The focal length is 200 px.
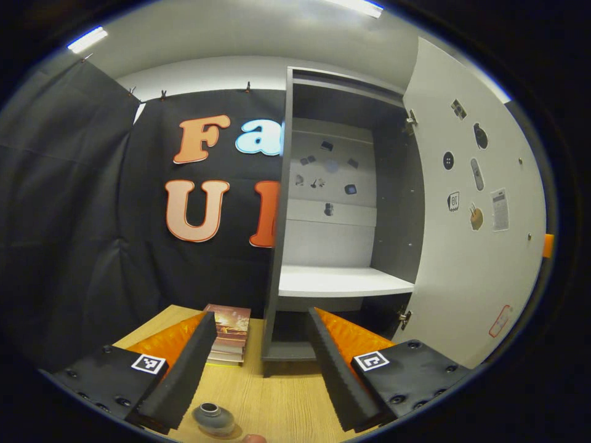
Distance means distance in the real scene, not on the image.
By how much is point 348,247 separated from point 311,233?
0.151m

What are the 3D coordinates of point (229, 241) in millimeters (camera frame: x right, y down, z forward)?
(-272, 96, 785)

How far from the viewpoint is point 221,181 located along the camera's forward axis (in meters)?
0.800

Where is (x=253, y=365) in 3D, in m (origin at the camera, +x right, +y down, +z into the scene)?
(-0.101, 0.504, 0.444)

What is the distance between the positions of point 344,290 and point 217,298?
638 mm

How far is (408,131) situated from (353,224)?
1.327 ft

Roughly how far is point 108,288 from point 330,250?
3.362 feet

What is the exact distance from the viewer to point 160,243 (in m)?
0.768

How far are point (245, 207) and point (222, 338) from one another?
580 mm

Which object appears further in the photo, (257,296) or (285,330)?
(257,296)

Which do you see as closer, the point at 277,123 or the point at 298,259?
the point at 298,259

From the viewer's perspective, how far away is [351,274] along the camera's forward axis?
21.89 inches

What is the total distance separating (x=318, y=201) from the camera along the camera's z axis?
669 millimetres

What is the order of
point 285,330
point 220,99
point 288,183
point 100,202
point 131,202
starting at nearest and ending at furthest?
point 288,183 < point 285,330 < point 100,202 < point 131,202 < point 220,99

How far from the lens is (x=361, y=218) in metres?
0.684

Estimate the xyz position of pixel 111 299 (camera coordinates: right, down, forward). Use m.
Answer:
(-0.856, 0.438, 0.559)

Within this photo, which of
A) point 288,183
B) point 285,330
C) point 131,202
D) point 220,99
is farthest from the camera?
point 220,99

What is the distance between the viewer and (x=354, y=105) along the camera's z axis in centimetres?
51.6

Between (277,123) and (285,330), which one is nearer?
(285,330)

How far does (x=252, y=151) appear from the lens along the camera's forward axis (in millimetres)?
835

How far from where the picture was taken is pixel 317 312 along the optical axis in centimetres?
13.8

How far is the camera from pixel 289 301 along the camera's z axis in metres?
0.628

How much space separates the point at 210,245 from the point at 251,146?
1.789 feet
